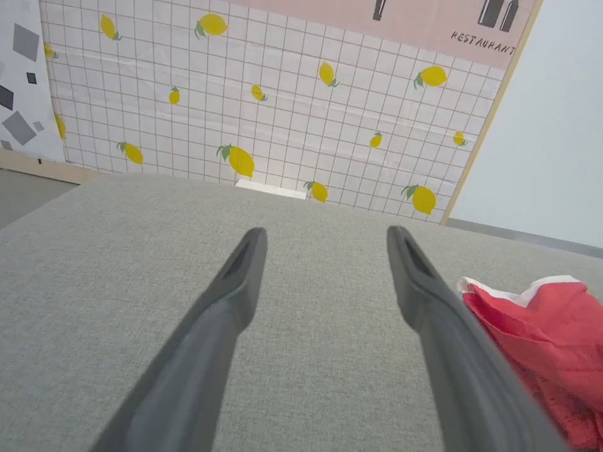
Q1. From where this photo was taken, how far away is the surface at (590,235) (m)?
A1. 1.127 metres

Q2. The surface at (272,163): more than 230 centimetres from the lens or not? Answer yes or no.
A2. no

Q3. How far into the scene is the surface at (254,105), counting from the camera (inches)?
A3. 33.3 inches

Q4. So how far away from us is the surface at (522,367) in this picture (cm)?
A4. 20.8 centimetres

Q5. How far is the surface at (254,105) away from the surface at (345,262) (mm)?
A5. 669 millimetres

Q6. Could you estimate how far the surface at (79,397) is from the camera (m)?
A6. 0.184 metres

